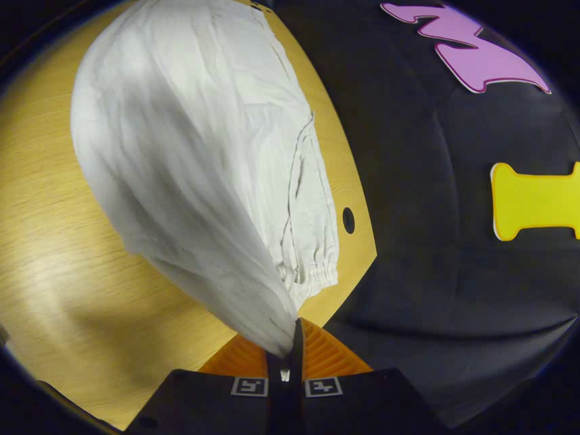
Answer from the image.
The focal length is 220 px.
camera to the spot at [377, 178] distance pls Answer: approx. 472mm
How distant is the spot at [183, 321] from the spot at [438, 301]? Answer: approx. 574mm
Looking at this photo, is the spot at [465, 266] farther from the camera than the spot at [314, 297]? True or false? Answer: true
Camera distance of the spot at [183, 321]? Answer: approx. 138mm
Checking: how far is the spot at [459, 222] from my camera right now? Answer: approx. 353mm
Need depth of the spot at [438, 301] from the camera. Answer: approx. 425mm
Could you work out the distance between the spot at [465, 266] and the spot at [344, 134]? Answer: approx. 461mm
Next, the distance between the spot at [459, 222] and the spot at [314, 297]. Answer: approx. 349mm
